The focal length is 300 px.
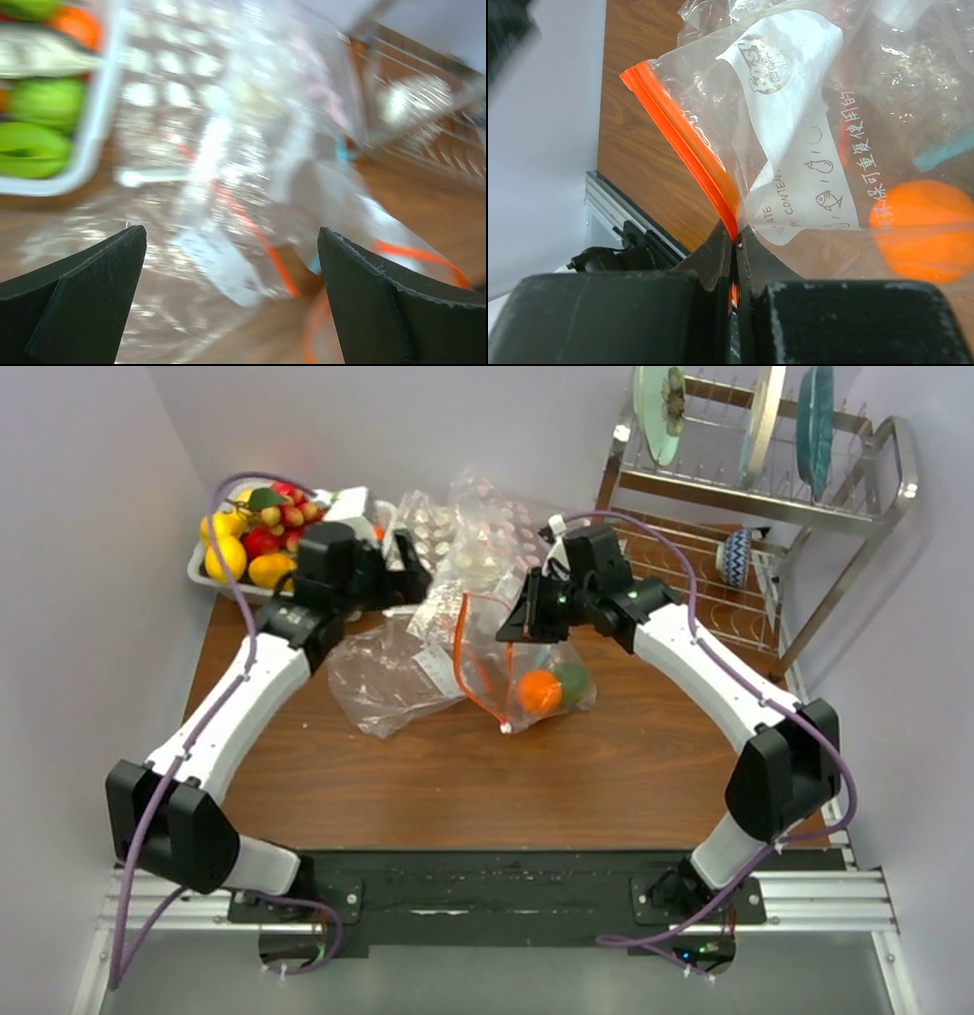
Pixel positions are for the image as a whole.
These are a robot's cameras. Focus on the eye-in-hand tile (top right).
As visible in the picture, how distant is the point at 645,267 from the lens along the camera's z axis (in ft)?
1.84

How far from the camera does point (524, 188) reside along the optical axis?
25.17 inches

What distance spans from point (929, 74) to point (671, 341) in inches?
11.53

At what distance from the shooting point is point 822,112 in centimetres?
27.1

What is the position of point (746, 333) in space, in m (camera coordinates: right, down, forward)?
(0.002, 0.028, 0.056)

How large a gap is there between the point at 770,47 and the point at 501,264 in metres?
0.79

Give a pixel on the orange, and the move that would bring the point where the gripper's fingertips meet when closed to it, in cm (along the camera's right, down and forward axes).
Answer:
(925, 231), offset (17.0, 2.2, 11.5)

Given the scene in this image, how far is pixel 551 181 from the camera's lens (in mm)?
676

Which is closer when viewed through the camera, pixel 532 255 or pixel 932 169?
pixel 932 169

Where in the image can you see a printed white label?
(792, 114)

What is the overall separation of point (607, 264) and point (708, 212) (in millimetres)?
206

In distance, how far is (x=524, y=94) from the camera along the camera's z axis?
0.56 m

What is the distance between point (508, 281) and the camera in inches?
28.10

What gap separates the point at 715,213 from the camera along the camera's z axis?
46.5 cm

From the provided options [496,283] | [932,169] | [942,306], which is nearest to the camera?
[942,306]

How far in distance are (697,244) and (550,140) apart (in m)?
0.40

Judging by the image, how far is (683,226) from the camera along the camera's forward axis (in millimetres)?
526

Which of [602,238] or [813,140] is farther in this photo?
[602,238]

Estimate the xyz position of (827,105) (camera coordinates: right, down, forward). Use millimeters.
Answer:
(83, -75, 274)
